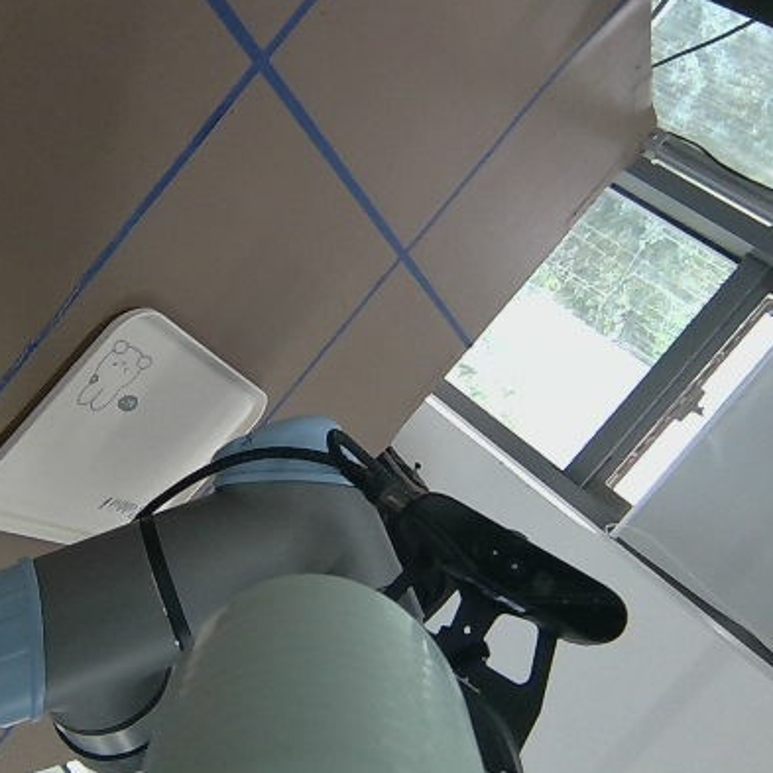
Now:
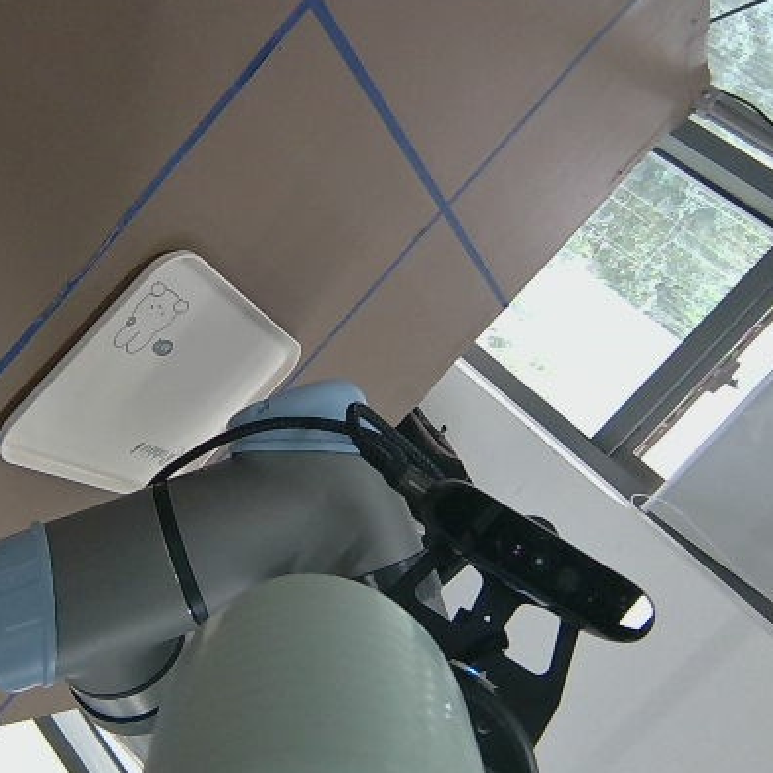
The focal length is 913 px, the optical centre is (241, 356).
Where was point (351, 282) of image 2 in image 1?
[313, 330]
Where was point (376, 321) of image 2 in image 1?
[341, 367]
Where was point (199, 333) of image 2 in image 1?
[164, 387]
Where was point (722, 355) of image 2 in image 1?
[688, 382]
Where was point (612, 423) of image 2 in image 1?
[583, 455]
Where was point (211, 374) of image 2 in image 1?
[177, 427]
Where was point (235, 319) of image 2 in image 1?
[199, 372]
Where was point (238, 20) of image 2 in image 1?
[190, 87]
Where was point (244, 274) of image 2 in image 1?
[207, 328]
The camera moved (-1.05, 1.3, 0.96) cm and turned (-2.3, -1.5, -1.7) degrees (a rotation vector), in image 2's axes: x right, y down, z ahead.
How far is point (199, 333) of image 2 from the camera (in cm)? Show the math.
Match in image 1: (164, 387)
Lens distortion: small
Corrected for the turn = (164, 387) rotated by (2.3, 1.5, 1.7) degrees = (188, 348)
Parallax in y = 348 − 333 = 15 px
Pixels from centre = 348 − 356 = -8 px
Depth = (focal length × move down − pixels from centre × move ahead) ÷ parallax = (913 × 1.3 − (-8) × 0.96) ÷ 15 = (1186.9 − (-7.68)) ÷ 15 = 1194.58 ÷ 15 = 79.6 cm
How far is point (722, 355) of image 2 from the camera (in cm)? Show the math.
Match in image 1: (688, 382)
Lens distortion: small
Corrected for the turn = (688, 382) rotated by (2.3, 1.5, 1.7) degrees = (717, 359)
Parallax in x = 717 − 722 = -5 px, too small to triangulate
Depth ≈ 247.5 cm
